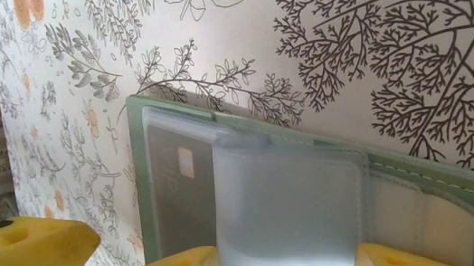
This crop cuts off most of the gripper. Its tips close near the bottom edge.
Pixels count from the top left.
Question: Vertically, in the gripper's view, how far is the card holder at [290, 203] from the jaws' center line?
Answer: up 13 millimeters

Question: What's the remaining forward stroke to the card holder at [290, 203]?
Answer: 8 millimeters

